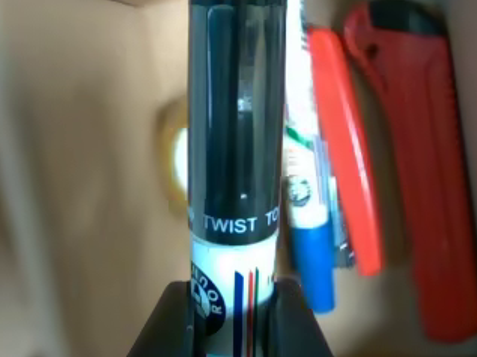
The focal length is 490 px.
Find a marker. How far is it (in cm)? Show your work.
Location: (235, 104)
Edge pixels: (188, 195), (278, 196)
Size in the image = sqrt((278 - 188)^2 + (196 - 195)^2) = 90 px
True size ≈ 1.4 cm
Distance from the camera = focal length * true size / size in the image = 490 * 1.4 / 90 = 7.6 cm
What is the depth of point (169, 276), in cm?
23.0
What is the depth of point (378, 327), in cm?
21.9
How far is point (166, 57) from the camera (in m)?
0.228
